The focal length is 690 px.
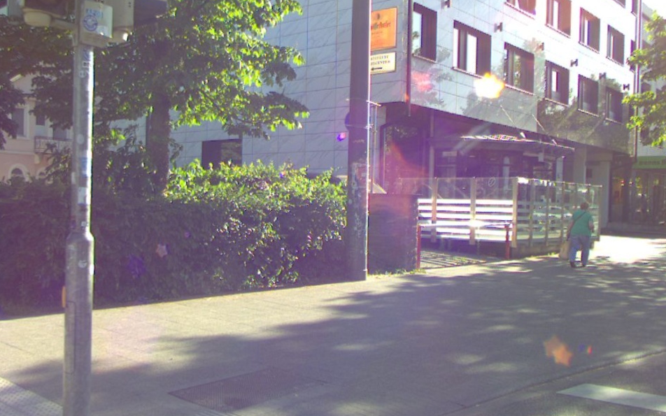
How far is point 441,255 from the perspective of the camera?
18.0m

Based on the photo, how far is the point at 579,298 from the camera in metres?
11.5

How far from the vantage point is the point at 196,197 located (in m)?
10.0

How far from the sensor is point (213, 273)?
415 inches

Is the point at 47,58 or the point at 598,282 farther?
the point at 598,282

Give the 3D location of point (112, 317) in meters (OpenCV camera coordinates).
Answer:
(-2.54, 1.22, 7.75)

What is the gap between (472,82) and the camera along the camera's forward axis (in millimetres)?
25222

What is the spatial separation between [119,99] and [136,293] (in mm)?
4947

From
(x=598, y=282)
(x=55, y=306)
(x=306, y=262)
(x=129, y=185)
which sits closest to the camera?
(x=55, y=306)

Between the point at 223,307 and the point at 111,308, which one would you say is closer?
the point at 111,308

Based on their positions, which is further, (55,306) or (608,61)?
(608,61)

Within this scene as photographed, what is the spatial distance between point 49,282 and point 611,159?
39.0 m

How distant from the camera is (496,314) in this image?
9647 mm

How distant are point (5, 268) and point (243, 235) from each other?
13.0 ft

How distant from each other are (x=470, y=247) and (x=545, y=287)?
755cm

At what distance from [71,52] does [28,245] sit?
10.6 feet

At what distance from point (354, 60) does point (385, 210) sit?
11.6 ft

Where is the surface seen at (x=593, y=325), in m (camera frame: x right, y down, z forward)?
(3.12, 1.39, 9.21)

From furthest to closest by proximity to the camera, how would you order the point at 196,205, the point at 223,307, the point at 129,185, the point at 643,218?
the point at 643,218 > the point at 129,185 > the point at 196,205 > the point at 223,307

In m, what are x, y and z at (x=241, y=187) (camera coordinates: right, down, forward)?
(-1.72, -0.37, 12.82)

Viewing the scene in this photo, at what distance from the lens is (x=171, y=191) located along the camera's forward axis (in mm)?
10136

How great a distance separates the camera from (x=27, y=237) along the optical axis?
27.1ft

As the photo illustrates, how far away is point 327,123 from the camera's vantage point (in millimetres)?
23141
